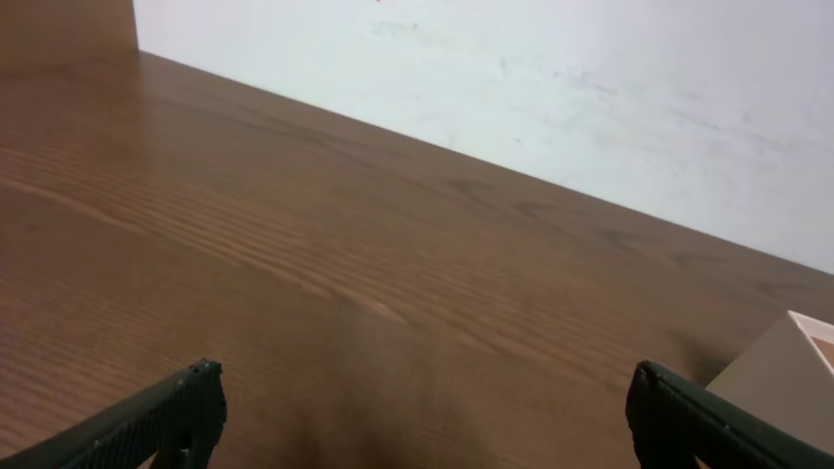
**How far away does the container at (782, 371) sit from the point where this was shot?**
Roughly 28.2 centimeters from the viewpoint.

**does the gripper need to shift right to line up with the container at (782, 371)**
yes

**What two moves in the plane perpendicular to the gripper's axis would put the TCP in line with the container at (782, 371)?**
It's 24.4 centimeters right and 13.5 centimeters down.

